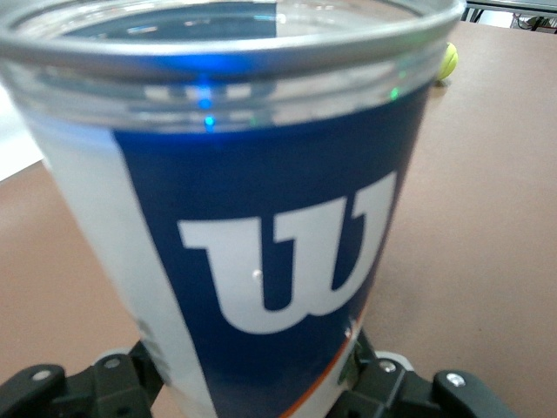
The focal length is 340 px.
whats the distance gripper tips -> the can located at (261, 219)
4.3in
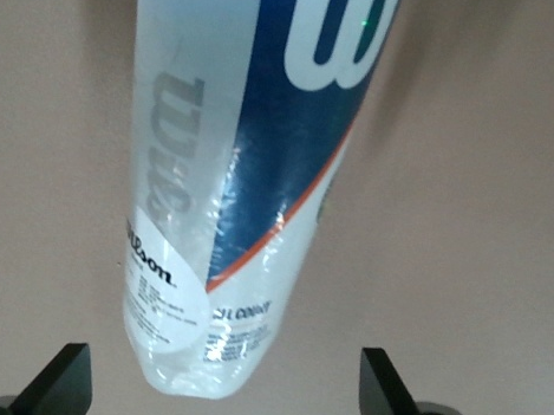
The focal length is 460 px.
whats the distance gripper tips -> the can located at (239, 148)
3.4in
